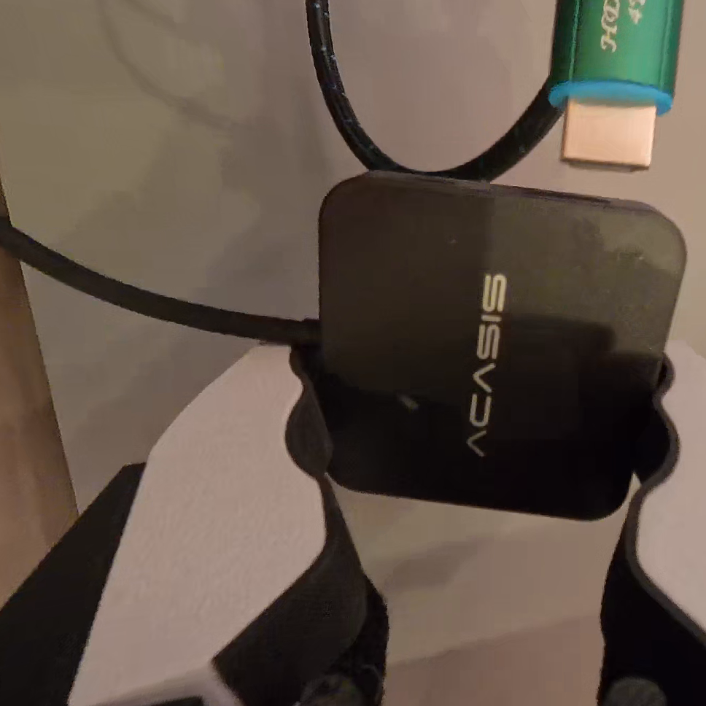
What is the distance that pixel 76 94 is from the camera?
0.229m

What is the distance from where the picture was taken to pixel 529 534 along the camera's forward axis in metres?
0.201

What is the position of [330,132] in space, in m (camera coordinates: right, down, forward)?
(-0.004, -0.077, 0.219)

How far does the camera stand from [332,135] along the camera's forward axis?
0.718 feet

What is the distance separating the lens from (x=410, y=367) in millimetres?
106

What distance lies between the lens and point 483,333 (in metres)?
0.100

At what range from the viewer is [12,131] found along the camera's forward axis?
0.230 metres

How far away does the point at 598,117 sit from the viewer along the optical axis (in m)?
0.086

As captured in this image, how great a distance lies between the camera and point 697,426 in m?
0.085

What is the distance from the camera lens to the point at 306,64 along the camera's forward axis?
22.2 centimetres

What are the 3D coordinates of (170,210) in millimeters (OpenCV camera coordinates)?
(-58, -48, 223)
